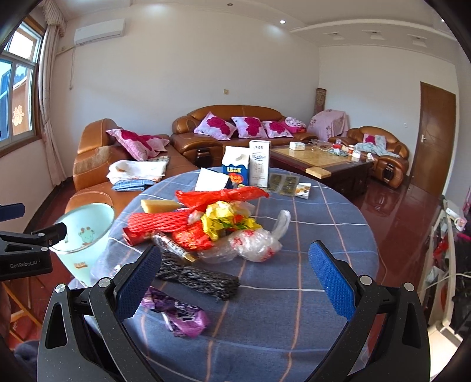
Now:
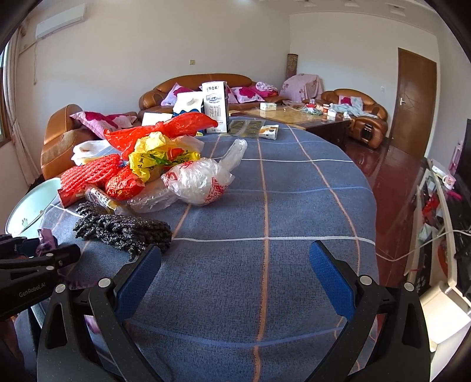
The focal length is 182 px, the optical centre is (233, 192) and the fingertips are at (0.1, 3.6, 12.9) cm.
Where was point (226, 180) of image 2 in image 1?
[277, 248]
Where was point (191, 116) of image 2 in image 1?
[250, 189]
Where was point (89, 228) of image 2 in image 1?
[171, 274]
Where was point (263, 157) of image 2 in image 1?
[298, 219]
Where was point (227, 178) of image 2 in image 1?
[278, 247]
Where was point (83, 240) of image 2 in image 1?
[161, 280]
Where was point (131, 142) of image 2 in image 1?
[199, 203]
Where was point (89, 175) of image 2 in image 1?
[160, 225]
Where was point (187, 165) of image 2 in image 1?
[250, 235]
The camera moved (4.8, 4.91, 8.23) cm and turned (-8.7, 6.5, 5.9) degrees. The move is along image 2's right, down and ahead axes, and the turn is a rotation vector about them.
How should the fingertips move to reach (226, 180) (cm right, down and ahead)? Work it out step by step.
In image 1: (277, 248)
Lens distortion: too large to triangulate
Depth by eye ≈ 18.5 cm
Right of the camera = (x - centre x) * depth / focal length = (226 - 233) * 18.5 / 182 = -0.7 cm
Down from the camera = (y - centre y) * depth / focal length = (180 - 192) * 18.5 / 182 = -1.2 cm
From the fingertips = (right, down, depth) - fingertips = (-0.7, -1.2, 18.5) - (0.1, 3.6, 12.9) = (-0.8, -4.8, 5.6) cm
Would the fingertips close on that exact spot? no
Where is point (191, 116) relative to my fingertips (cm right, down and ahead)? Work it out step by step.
In image 1: (250, 189)
Lens distortion: too large to triangulate
Depth by eye ≈ 22.2 cm
Right of the camera ≈ -5.5 cm
Down from the camera ≈ -10.1 cm
From the fingertips = (right, down, depth) - fingertips = (-5.5, -10.1, 22.2) - (0.1, 3.6, 12.9) = (-5.6, -13.7, 9.3) cm
Would the fingertips close on that exact spot? no
